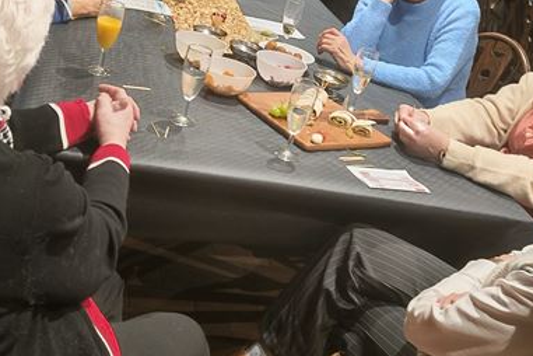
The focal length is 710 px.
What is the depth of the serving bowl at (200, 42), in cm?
191.3
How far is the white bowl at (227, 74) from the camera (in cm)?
177.2
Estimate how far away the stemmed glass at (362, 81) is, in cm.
191.6
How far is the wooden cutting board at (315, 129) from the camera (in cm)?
171.6
